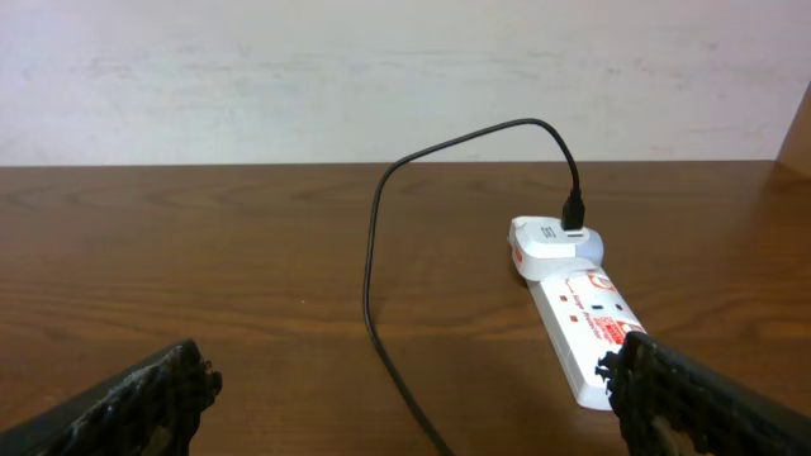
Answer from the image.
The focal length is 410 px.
Query: Estimate the straight-line distance from the gripper tips to the adapter at (550, 241). (Unit: centimeters) A rough figure will do.
Result: 27cm.
Query: Forward distance along the approach axis, fingertips to the socket at (583, 322)? (Unit: centimeters) A rough figure will do.
Result: 17cm.
Query: how far left or right do the fingers have to go to be in line with the socket at (583, 322)
(Unit: centimeters) A rough figure will do.
Result: Right by 13cm.
